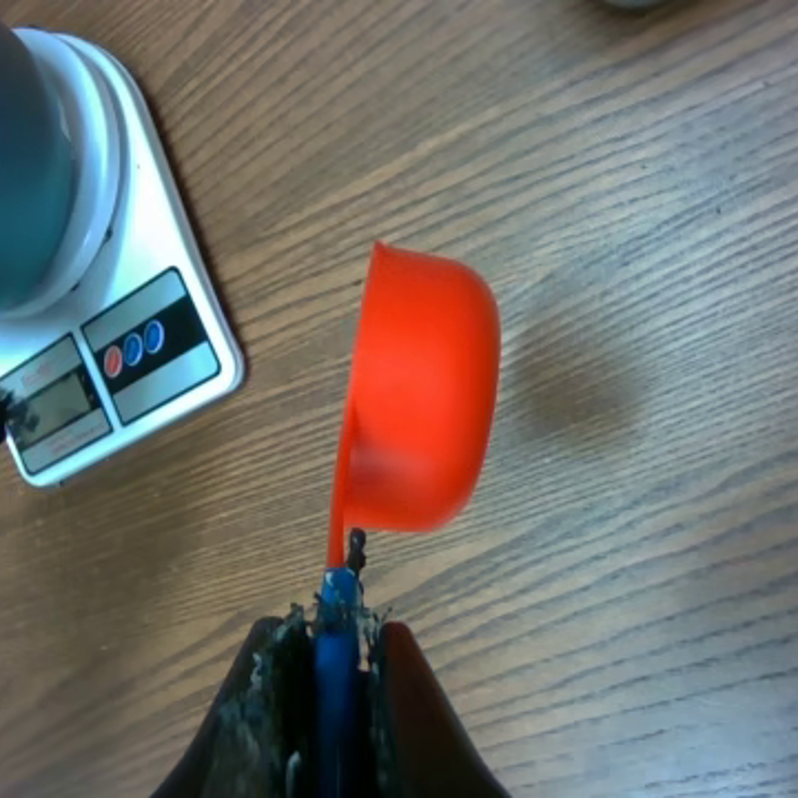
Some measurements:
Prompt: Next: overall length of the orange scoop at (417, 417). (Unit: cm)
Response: 5.6 centimetres

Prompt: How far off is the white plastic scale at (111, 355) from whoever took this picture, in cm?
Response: 35.5 centimetres

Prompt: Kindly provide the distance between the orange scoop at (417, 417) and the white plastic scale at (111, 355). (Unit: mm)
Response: 257 millimetres

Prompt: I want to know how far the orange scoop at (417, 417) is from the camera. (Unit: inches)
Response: 5.3 inches

